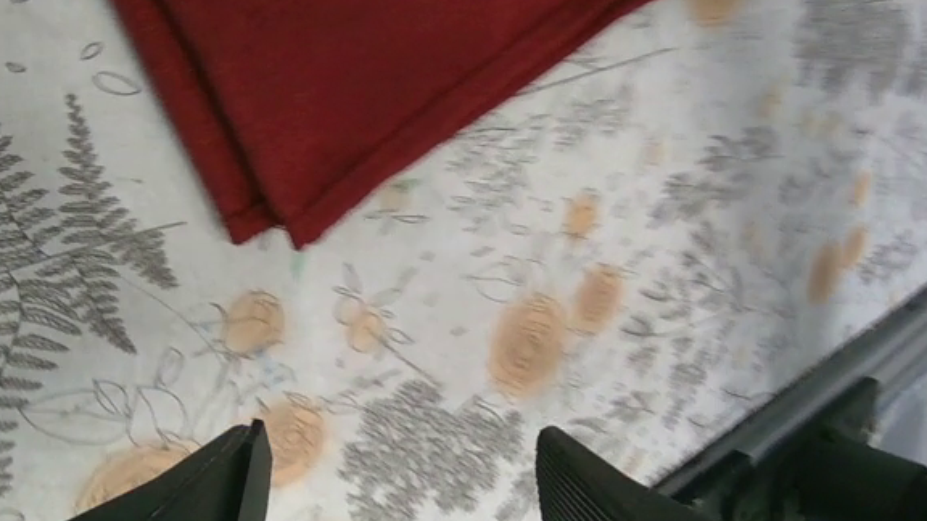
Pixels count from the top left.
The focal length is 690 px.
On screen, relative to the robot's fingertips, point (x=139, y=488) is lower.
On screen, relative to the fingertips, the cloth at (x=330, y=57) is higher.
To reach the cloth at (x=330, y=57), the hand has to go left.
